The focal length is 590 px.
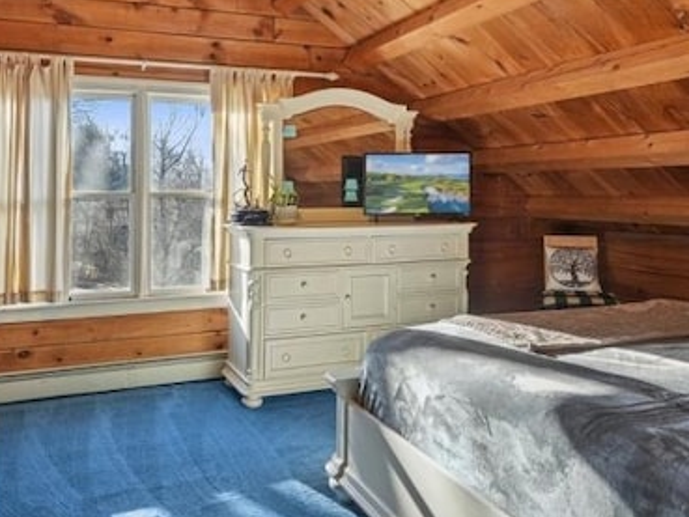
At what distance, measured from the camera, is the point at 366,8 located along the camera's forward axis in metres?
3.63

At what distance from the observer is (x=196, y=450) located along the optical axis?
291 cm

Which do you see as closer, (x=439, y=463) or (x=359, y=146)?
(x=439, y=463)

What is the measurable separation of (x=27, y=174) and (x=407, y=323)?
2556 millimetres

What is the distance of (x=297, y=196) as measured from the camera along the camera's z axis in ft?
12.9

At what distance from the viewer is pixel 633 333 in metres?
2.49

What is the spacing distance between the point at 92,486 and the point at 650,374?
2179mm

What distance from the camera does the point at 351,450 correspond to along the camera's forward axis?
250cm

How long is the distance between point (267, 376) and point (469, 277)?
6.49 feet

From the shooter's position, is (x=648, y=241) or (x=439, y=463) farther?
(x=648, y=241)

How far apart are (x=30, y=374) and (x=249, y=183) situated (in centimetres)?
182

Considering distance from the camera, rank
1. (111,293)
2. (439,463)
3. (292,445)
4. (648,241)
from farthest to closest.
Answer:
(648,241) > (111,293) > (292,445) > (439,463)

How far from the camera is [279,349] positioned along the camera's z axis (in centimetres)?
354

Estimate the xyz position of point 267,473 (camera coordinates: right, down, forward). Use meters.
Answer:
(-0.36, 0.97, 2.74)

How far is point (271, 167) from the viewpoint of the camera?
152 inches

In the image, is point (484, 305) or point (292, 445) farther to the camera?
point (484, 305)

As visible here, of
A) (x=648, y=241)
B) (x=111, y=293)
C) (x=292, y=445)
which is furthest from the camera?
(x=648, y=241)

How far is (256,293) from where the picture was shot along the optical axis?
3439 mm

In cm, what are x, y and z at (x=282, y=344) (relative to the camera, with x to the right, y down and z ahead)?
(-38, 51, 354)

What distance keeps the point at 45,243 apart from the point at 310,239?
1617 mm

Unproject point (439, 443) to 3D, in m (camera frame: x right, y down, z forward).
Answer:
(0.28, 0.58, 1.98)

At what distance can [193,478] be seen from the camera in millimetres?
2644

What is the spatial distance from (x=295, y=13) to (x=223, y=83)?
0.79 metres
